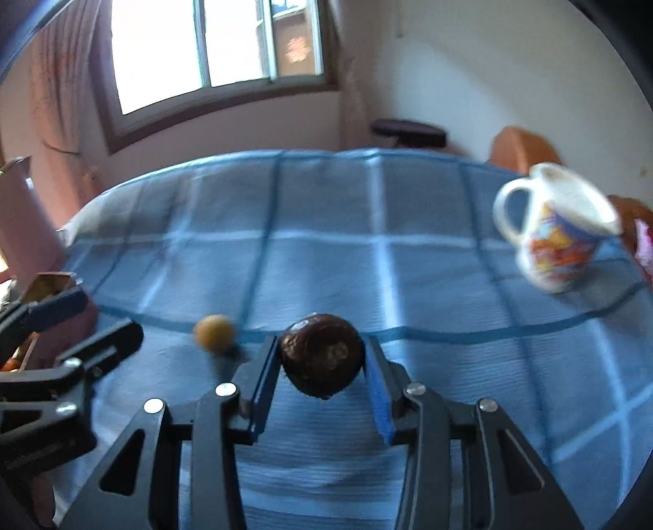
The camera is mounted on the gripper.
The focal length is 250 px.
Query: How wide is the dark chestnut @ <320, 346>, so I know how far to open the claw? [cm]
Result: Looks like 3.7 cm.
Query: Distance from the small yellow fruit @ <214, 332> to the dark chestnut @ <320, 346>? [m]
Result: approx 0.076 m
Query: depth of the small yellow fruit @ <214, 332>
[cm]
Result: I'd say 14.4 cm.
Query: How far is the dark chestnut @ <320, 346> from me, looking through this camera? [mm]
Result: Maybe 106 mm.
